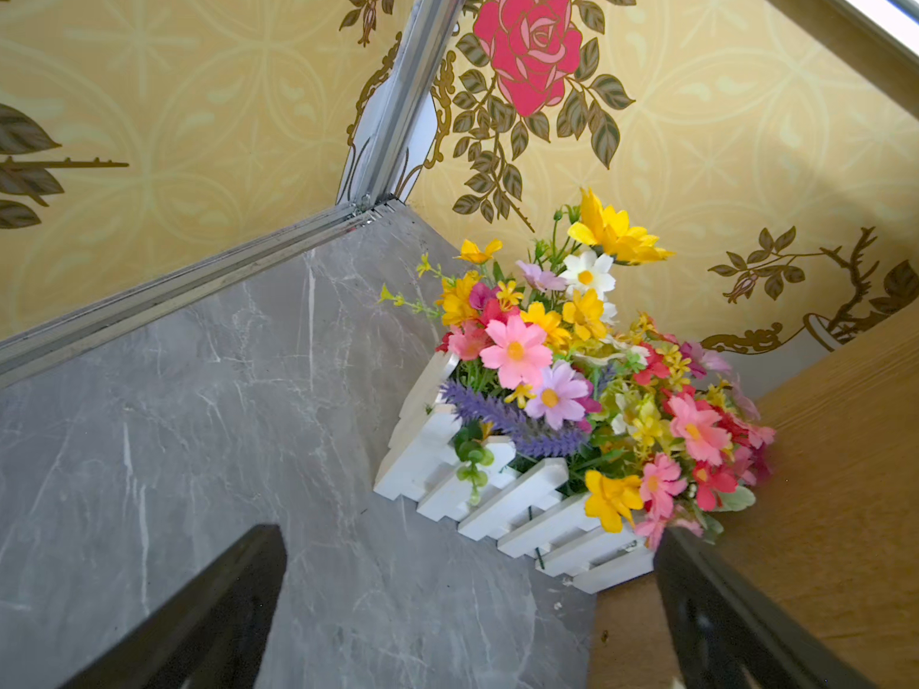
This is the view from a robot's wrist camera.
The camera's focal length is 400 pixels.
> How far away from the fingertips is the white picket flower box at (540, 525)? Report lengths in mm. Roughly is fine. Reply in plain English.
From the end effector fingertips to the white picket flower box at (540, 525) it is 207 mm.
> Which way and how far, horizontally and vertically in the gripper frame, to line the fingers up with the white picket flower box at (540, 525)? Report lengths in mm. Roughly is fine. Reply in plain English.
In the end effector's frame, pointing the fingers straight at the white picket flower box at (540, 525) calls for a shift of 54 mm to the right and 155 mm down.
